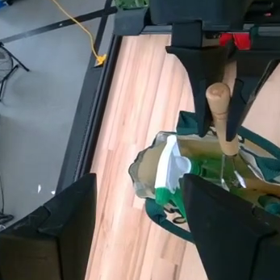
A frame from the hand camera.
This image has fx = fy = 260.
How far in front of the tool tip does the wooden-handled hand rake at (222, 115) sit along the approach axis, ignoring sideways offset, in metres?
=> 0.097
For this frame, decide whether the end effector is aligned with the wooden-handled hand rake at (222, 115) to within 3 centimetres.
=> No.
